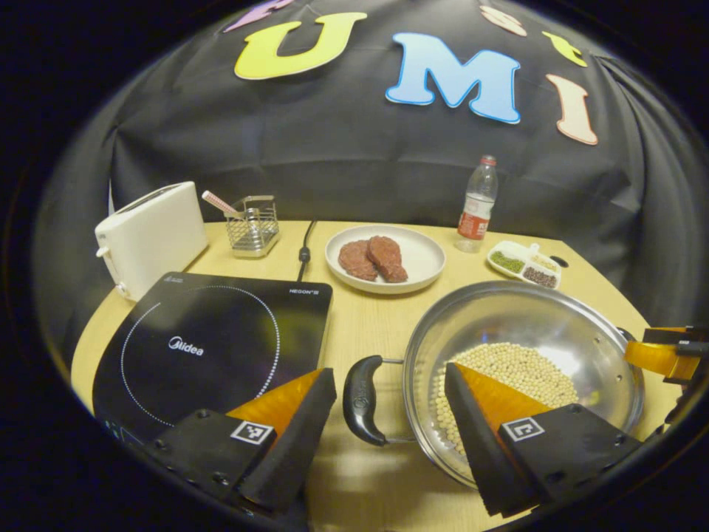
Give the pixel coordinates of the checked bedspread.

no checked bedspread visible

Is the steel pot located at (546, 325) or the spot at (535, 419) the nearer one?

spot at (535, 419)

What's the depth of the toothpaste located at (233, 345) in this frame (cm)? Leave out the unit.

not in the image

